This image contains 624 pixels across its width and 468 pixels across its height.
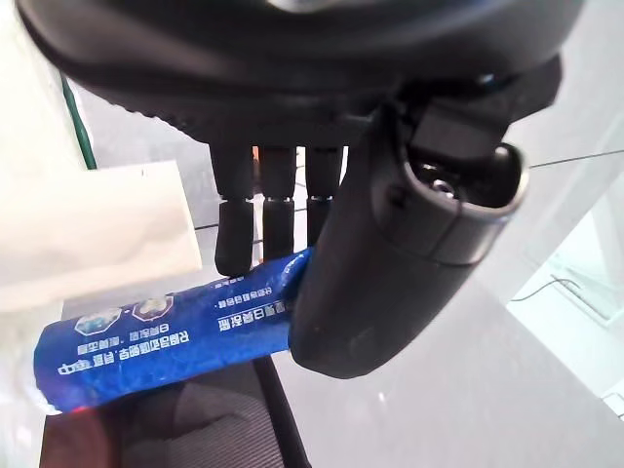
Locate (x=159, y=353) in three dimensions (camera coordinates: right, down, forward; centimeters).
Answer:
(-5.2, 3.7, 10.1)

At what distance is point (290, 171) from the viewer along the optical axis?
0.134 m

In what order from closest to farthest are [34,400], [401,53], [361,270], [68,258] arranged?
[401,53] < [361,270] < [34,400] < [68,258]

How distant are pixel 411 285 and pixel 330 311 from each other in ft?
0.070

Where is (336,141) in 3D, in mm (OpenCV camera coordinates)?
(8, -31, 91)

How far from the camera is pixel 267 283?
0.109 metres

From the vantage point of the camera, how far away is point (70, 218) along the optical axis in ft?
0.441

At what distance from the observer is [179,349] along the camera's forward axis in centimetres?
10.2

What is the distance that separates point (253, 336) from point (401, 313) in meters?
0.058

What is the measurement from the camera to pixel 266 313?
0.344 ft

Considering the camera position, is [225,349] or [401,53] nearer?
[401,53]

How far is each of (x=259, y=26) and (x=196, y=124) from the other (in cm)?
4.3

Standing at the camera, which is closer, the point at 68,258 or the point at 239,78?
the point at 239,78

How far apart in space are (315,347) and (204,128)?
0.068 meters

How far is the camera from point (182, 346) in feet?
0.335

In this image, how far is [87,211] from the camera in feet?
0.450

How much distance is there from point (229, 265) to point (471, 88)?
100mm

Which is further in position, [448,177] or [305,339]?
[305,339]

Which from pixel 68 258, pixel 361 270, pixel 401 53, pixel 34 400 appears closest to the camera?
pixel 401 53

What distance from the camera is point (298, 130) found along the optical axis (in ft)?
0.275

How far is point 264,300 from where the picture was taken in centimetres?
10.6

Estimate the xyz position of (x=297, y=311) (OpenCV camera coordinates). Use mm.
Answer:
(-4, 19, 84)
